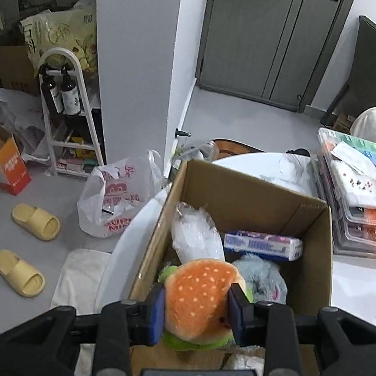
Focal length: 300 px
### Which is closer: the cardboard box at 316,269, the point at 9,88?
cardboard box at 316,269

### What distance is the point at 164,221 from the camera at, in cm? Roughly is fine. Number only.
25

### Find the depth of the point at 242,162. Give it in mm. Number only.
451

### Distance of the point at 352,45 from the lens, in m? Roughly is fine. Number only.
1.44

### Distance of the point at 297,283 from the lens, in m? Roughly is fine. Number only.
0.28

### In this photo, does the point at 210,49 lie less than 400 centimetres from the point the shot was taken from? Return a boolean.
true

